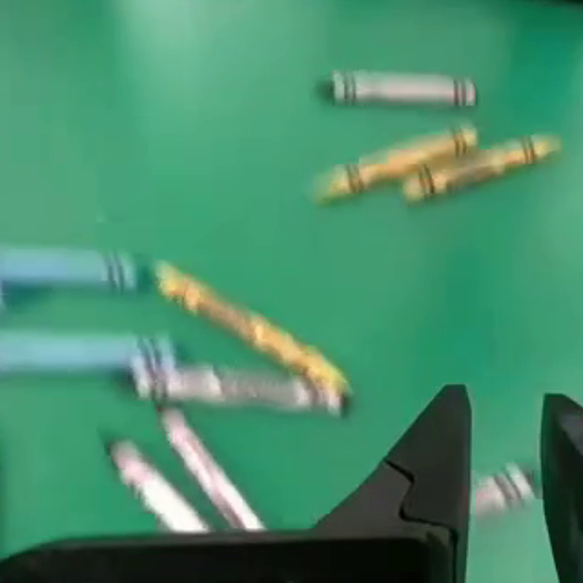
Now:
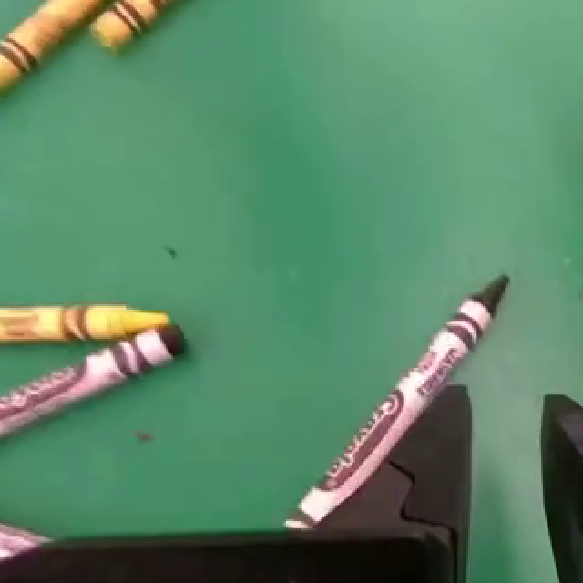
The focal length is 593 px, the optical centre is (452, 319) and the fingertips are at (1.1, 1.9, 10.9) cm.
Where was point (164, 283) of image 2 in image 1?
[358, 351]
